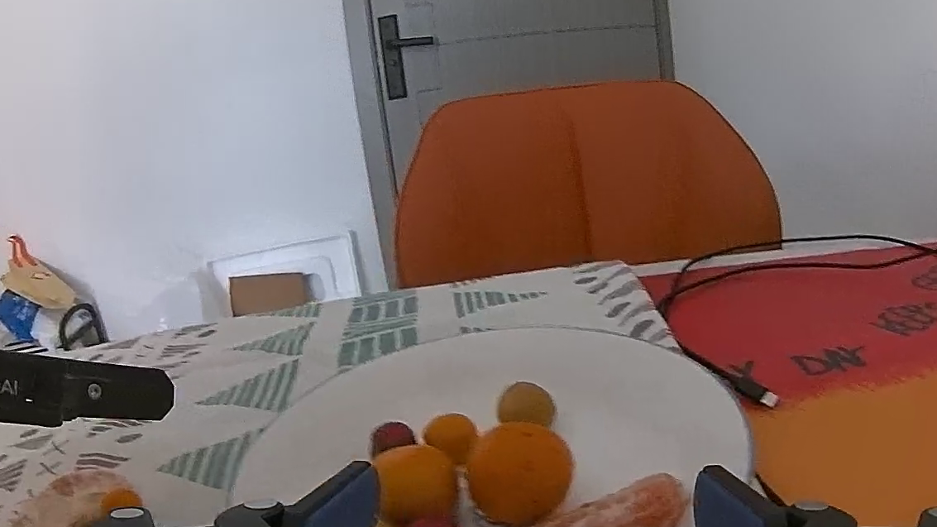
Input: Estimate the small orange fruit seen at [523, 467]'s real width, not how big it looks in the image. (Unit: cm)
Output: 3.9 centimeters.
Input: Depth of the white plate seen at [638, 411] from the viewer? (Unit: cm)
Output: 27.4 centimeters.
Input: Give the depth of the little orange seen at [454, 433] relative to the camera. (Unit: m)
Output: 0.274 meters.
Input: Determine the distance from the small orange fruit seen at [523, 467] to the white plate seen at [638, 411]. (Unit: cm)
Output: 7.3 centimeters.
